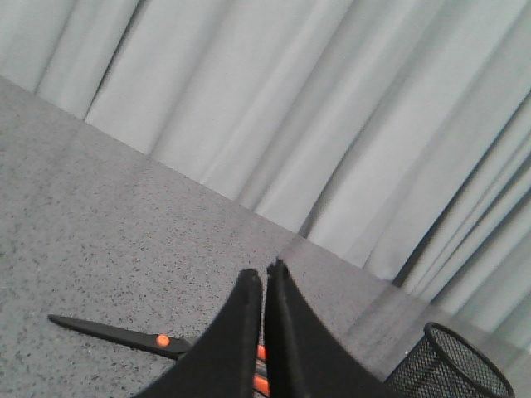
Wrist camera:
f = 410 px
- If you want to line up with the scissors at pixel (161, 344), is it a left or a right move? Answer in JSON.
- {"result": "left"}
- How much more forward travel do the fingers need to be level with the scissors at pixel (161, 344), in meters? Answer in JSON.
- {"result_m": 0.148}
